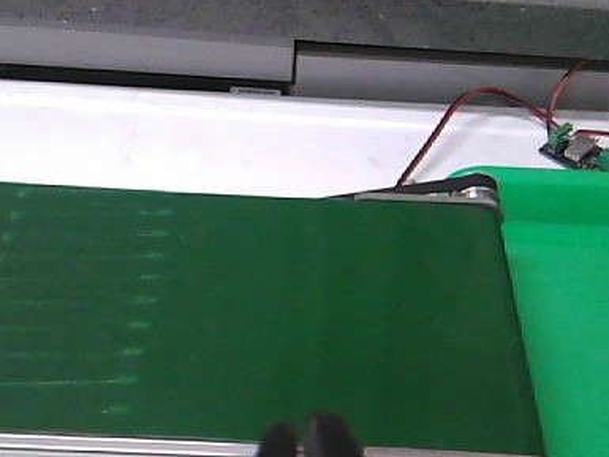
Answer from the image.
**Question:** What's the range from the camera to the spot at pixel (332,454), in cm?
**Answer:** Around 9.8cm

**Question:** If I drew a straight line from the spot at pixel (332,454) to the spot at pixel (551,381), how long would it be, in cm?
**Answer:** Around 34.8cm

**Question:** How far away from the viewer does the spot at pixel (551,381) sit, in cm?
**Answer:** Around 41.6cm

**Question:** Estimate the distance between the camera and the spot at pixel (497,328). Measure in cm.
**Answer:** Around 35.8cm

